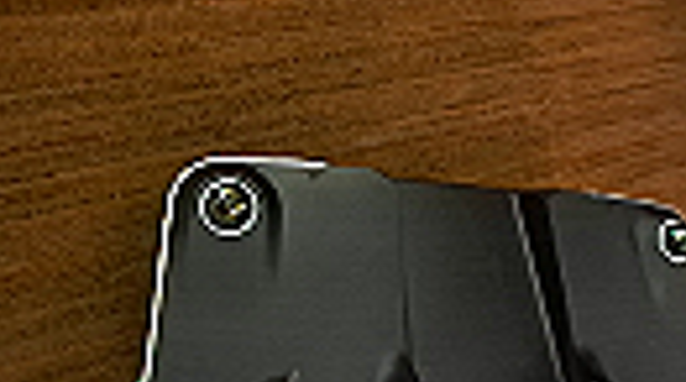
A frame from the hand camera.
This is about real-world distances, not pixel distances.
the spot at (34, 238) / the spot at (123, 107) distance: 9 inches
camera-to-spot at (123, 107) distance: 30 inches
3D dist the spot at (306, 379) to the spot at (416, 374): 4 inches
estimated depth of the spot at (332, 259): 18 inches
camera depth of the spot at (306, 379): 17 inches
